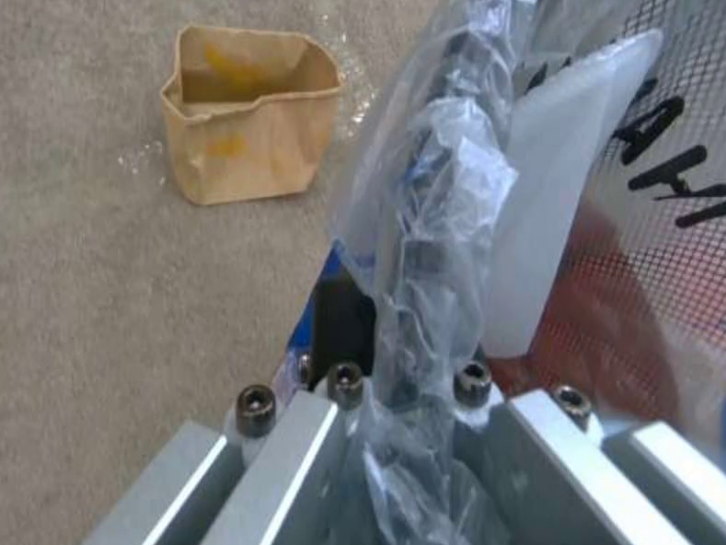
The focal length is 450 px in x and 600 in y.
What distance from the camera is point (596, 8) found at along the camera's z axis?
13.2cm

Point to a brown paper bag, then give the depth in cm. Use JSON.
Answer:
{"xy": [247, 123], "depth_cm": 42.3}

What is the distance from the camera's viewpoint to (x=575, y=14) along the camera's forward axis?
128 mm

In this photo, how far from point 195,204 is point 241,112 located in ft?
0.264

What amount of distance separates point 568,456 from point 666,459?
0.055 feet

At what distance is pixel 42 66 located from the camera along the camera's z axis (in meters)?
0.399

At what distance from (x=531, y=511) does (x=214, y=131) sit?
38.4 centimetres

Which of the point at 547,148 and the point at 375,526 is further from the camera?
the point at 547,148

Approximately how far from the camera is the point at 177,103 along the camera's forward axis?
1.285ft

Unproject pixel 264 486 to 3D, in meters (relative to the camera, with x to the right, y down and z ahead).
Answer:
(-0.016, 0.026, 0.072)

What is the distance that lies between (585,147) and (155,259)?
0.364 metres

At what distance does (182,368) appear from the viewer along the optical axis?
37.9cm

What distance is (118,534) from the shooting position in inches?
2.55

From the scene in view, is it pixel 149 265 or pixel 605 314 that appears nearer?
pixel 605 314

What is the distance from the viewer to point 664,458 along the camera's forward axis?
0.255 feet

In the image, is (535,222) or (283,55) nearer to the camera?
(535,222)

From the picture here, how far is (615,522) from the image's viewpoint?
65 mm

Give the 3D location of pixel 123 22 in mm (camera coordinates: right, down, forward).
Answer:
(-249, -195, 451)

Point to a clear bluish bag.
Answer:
(440, 179)
